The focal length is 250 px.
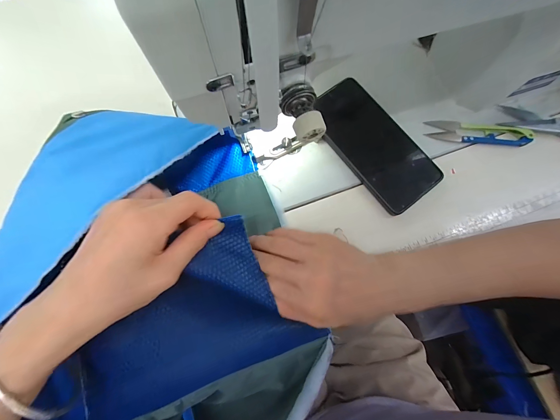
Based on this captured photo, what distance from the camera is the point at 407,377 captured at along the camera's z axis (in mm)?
380

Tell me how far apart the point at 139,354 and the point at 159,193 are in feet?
0.471

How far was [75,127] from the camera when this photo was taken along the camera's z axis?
9.05 inches

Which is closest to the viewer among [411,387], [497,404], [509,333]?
[411,387]

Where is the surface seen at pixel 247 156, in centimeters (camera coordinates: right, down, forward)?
(-3.7, -6.2, 28.9)

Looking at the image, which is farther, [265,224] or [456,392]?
[456,392]

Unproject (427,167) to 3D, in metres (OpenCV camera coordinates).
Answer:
(0.166, -0.048, 0.283)

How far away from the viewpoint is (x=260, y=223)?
0.887ft

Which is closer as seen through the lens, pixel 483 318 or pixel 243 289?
pixel 243 289

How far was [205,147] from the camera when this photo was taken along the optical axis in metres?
0.287

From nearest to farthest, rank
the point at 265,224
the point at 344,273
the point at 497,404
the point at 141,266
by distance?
1. the point at 141,266
2. the point at 344,273
3. the point at 265,224
4. the point at 497,404

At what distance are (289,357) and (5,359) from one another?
201 millimetres

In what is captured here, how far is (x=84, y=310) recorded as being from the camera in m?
0.161

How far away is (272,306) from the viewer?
22.7 cm

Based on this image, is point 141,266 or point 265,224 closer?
point 141,266

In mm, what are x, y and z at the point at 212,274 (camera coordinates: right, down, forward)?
(-57, 55, 213)

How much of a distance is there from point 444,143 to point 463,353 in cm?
76.0

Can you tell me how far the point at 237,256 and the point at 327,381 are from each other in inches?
13.06

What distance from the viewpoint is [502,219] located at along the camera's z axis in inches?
11.08

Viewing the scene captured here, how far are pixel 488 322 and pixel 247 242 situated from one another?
1.718 feet

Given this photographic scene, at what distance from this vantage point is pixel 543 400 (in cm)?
45.6

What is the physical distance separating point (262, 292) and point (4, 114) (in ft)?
1.711

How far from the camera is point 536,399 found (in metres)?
0.477
